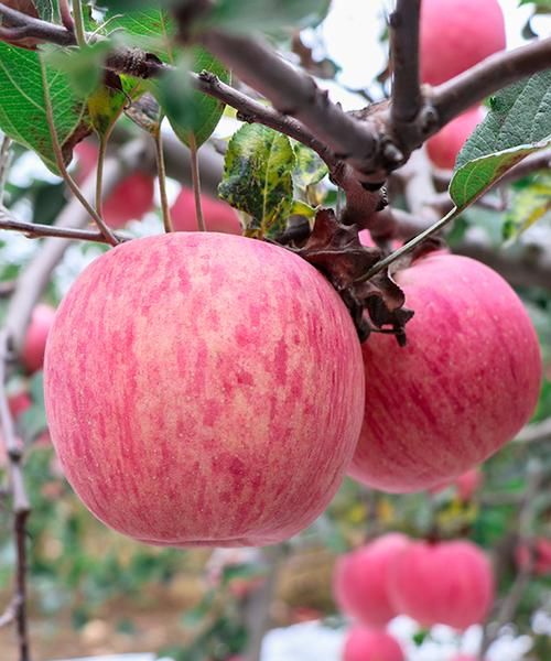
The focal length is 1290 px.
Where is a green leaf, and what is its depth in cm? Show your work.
Position in the image: (259, 177)
Edges: (252, 125), (267, 235)
Size in the image = √((267 - 252)² + (235 - 125)²) = 111 px
Actual size ≈ 3.2 cm
Distance = focal length × actual size / size in the image = 1290 × 3.2 / 111 = 37.2 cm
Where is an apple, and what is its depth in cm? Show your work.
Position in the image: (203, 389)
Edges: (84, 272), (324, 508)
Size in the image = √((324 - 84)² + (508 - 272)²) = 337 px
Actual size ≈ 8.5 cm
Distance = focal length × actual size / size in the image = 1290 × 8.5 / 337 = 32.5 cm
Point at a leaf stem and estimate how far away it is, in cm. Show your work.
Position in the image: (62, 163)
Edges: (40, 55), (112, 245)
Size in the image = √((112 - 40)² + (245 - 55)²) = 203 px
Actual size ≈ 5.7 cm
Distance = focal length × actual size / size in the image = 1290 × 5.7 / 203 = 36.2 cm
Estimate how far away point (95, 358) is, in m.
0.329
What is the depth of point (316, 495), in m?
0.339
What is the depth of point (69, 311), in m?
0.342
